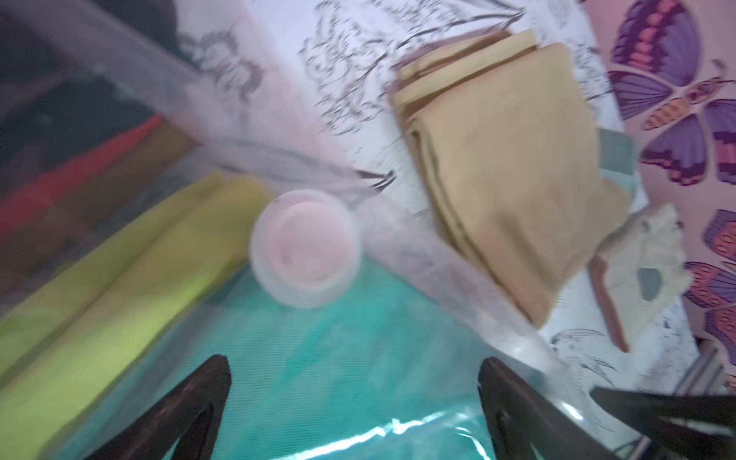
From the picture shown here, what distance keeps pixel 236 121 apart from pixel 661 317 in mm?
659

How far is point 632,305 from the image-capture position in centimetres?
37.0

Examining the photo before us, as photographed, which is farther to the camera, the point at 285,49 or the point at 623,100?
the point at 623,100

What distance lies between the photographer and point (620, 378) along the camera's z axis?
1.177 feet

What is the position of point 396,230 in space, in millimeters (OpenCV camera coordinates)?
(41, 4, 262)

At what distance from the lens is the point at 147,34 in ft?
0.66

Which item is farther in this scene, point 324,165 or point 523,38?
point 523,38

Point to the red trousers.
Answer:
(70,173)

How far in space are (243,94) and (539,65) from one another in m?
0.33

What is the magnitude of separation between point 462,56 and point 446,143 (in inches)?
5.01

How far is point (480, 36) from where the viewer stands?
34.1cm

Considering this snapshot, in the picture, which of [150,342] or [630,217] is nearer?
[150,342]

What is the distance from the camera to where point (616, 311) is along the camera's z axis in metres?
0.35

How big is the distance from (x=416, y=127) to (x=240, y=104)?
159 mm

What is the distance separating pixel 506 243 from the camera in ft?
0.88

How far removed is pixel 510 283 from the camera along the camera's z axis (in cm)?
25.9

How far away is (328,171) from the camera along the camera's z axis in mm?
243

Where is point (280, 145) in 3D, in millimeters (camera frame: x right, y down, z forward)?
(-68, -67, 230)

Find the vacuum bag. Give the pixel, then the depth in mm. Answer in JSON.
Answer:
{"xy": [279, 130], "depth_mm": 231}
